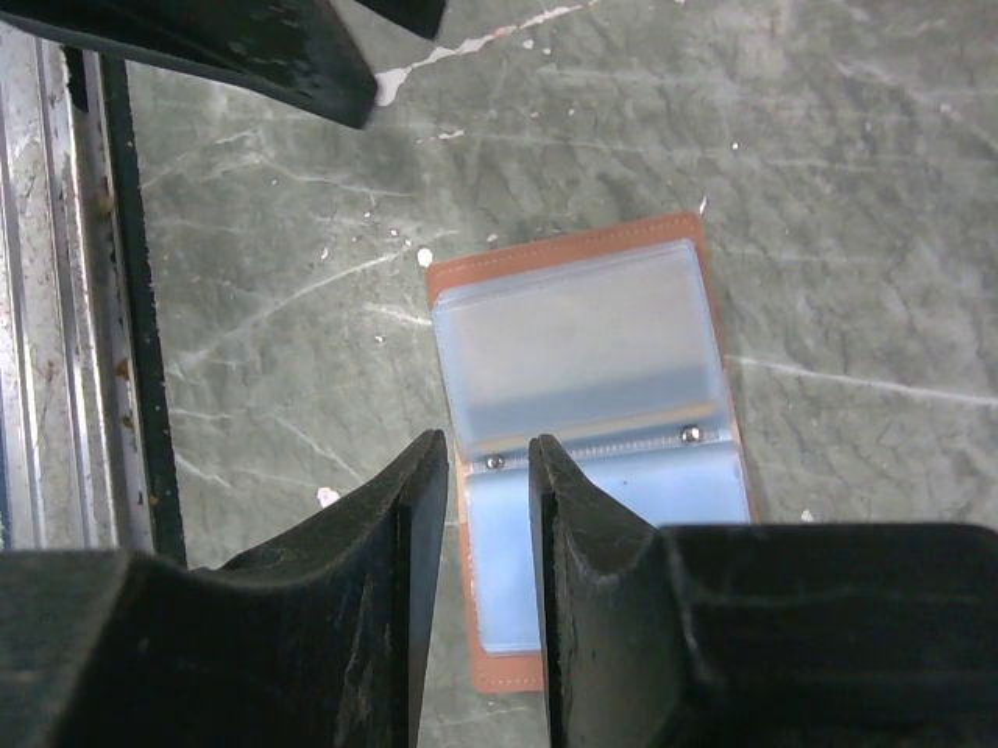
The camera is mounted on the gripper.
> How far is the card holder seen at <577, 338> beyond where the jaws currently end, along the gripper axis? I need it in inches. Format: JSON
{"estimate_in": 2.9}
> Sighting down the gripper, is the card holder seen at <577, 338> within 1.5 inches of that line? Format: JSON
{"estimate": false}
